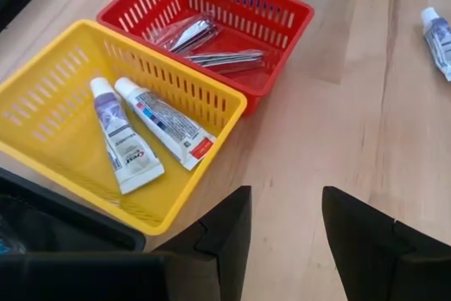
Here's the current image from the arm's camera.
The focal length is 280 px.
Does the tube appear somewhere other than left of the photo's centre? yes
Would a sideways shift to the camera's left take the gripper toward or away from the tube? away from
